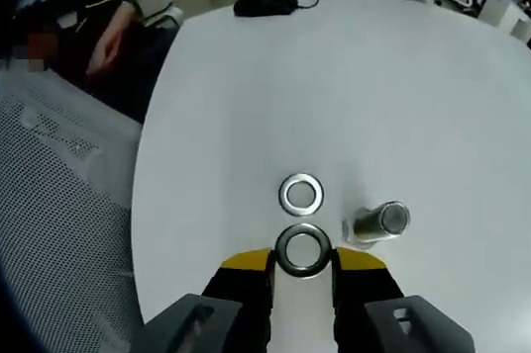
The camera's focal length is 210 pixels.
Question: For a two-finger grasp, how wide is the washer near 295,178? Measure in inches.
Answer: 1.4

Question: The washer near 295,178 vs the black computer mouse near 266,2, which is nearer the lens?
Answer: washer

